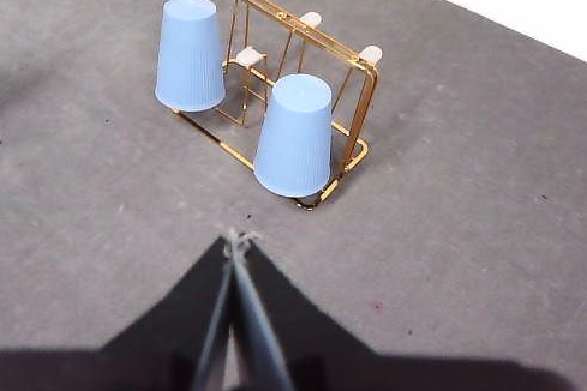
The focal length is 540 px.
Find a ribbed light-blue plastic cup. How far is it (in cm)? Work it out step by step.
Position in the image: (190, 73)
Opposite edges: (159, 53), (222, 53)
Size in the image = 222 - 159 = 63 px
True size ≈ 6.5 cm
Depth = focal length * true size / size in the image = 540 * 6.5 / 63 = 55.7 cm
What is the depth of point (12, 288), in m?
0.520
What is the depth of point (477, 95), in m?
0.722
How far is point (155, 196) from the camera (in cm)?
59.5
